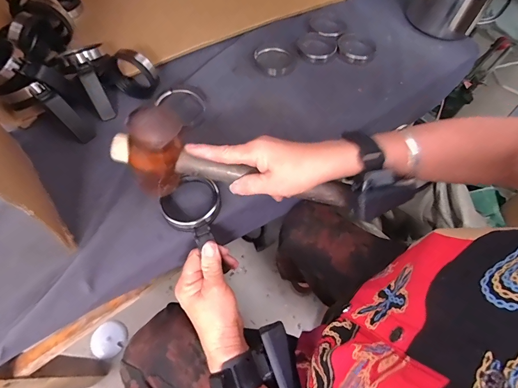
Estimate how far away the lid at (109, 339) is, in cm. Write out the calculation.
Endpoints: (109, 320), (109, 358)
True span ≈ 9.0 cm
Span in the image = 358 − 320 = 38 px
Focal length ≈ 310 px
Distance from the camera = focal length × true span ÷ span in the image = 310 × 9.0 ÷ 38 = 73.4 cm
